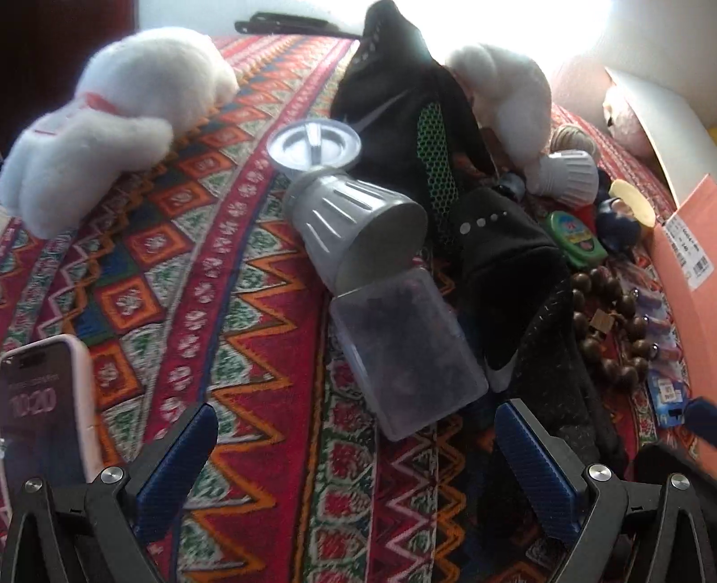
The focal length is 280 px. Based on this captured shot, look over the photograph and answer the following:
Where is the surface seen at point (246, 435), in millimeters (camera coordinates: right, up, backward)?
(-45, -56, -102)

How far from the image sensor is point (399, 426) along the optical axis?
10.8 cm

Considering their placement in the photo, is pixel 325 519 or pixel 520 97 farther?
pixel 520 97

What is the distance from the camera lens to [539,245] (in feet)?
0.376

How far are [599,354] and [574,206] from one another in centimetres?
14.9

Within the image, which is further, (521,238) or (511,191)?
(511,191)

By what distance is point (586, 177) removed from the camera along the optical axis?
17.0cm

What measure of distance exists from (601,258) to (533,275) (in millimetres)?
115

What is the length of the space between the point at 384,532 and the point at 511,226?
15.4 centimetres

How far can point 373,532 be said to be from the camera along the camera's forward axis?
89 millimetres

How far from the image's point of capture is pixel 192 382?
0.349 ft

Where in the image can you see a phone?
(41, 404)

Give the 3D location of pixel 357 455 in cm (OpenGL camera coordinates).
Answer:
(0.0, -6.6, -10.6)

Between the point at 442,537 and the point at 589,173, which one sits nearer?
the point at 442,537

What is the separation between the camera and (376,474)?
0.103 meters

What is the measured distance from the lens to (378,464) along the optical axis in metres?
0.106

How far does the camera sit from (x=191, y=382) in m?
0.107

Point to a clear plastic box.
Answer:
(403,350)

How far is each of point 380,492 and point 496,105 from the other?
27.6cm

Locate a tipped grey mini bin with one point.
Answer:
[354,229]
